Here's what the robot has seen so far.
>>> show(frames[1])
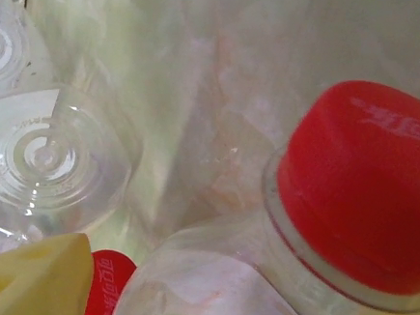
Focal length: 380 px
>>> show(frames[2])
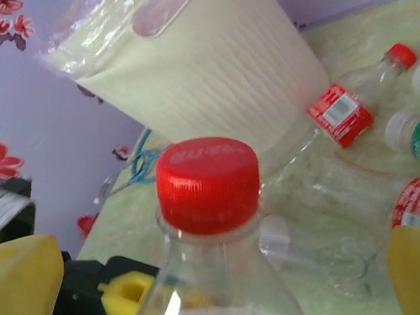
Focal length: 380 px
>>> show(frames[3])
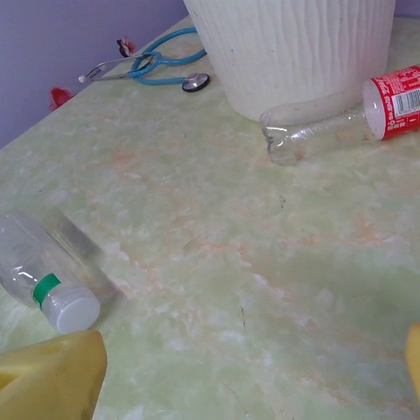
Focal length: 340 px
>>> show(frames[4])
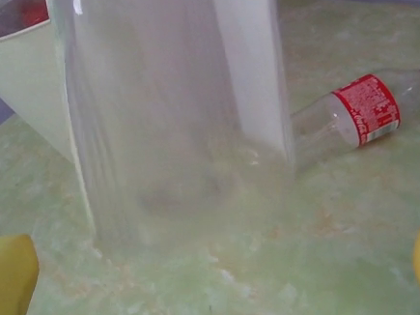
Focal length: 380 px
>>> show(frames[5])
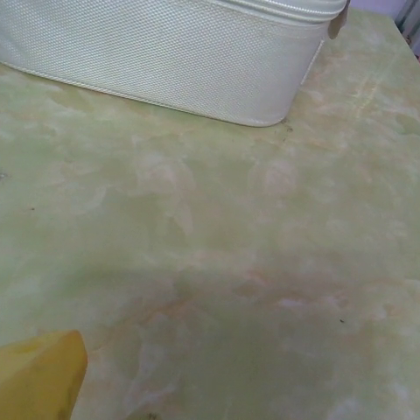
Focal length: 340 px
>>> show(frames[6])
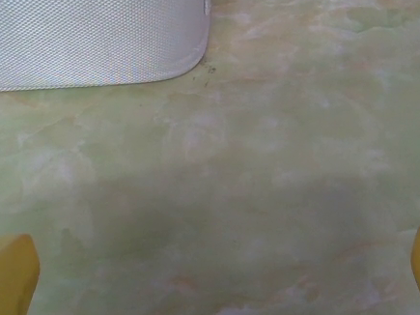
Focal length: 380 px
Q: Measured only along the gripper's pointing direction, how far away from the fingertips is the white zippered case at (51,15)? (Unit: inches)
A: 4.3
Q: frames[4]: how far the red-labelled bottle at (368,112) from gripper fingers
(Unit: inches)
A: 12.0
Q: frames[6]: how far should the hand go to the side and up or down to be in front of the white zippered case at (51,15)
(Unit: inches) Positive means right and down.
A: [-3.2, -1.4]
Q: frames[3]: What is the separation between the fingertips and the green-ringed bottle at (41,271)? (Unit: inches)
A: 11.3
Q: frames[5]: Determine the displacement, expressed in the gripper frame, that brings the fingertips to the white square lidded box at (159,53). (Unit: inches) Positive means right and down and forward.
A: [-2.1, -2.8, +5.8]
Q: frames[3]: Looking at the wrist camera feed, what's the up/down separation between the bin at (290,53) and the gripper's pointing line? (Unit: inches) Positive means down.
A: -2.8
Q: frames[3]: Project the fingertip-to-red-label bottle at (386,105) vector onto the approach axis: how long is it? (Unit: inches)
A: 10.4
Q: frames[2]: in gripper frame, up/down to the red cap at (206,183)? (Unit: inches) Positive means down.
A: -0.5
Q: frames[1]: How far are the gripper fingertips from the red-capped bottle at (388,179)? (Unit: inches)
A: 2.3
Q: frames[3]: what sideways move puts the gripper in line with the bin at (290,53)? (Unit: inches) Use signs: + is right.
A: +1.6
